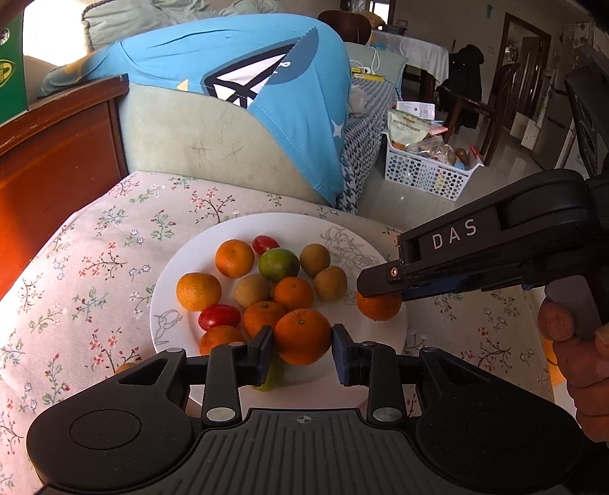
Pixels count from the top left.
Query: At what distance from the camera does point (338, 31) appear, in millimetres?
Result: 1396 mm
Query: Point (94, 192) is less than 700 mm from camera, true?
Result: yes
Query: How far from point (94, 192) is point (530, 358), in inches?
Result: 22.3 in
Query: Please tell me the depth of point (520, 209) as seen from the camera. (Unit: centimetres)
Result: 7.2 cm
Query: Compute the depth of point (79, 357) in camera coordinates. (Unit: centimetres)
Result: 16.9 cm
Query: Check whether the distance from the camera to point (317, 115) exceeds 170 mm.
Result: yes
